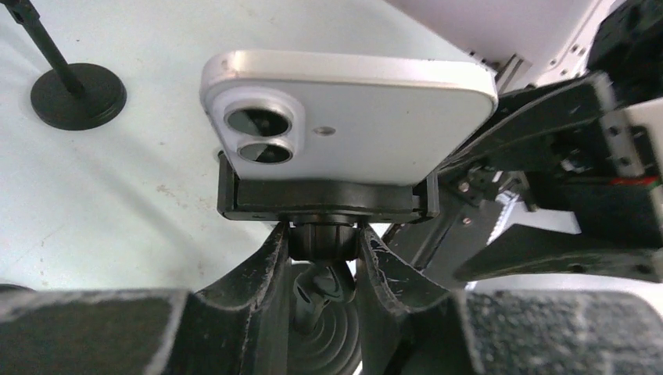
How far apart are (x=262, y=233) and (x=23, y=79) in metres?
0.408

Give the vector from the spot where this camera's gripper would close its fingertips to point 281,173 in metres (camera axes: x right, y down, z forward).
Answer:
(-0.015, -0.023, -0.037)

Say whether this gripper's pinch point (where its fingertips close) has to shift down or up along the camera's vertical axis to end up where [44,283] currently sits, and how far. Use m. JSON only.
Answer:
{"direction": "down", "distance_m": 0.087}

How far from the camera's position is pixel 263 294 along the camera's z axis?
0.244 ft

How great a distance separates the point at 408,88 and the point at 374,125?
0.051 ft

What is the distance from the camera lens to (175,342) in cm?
3.1

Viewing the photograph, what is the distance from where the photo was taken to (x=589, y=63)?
10.83 inches

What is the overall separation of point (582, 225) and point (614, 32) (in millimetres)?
165

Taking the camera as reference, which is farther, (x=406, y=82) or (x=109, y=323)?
(x=406, y=82)

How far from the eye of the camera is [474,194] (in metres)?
0.519

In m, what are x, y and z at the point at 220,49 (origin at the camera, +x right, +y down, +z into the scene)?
(-0.193, -0.236, 0.569)

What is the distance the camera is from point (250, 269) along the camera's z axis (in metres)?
0.091

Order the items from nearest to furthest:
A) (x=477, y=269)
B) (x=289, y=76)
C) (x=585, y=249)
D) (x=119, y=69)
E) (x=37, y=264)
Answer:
(x=289, y=76) < (x=585, y=249) < (x=477, y=269) < (x=37, y=264) < (x=119, y=69)

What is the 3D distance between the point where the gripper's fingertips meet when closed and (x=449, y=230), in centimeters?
38.3

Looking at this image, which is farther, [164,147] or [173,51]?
[173,51]

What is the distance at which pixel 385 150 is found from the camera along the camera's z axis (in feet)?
0.325

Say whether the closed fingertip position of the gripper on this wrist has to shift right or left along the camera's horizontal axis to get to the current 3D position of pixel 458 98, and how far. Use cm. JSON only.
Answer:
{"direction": "right", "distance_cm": 3.1}

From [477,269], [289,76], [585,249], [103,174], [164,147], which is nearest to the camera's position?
[289,76]

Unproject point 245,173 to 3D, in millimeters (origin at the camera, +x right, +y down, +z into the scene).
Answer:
(-29, -5, 112)

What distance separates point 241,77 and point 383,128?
0.123 ft

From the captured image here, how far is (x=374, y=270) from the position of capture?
0.093 meters

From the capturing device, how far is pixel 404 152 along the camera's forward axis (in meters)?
0.101

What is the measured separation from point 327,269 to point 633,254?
193 mm

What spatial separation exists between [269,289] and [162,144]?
45.8 cm

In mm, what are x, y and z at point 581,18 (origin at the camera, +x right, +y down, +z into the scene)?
(301, -207, 404)

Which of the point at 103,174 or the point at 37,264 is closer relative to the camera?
the point at 37,264

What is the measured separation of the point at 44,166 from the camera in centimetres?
42.3
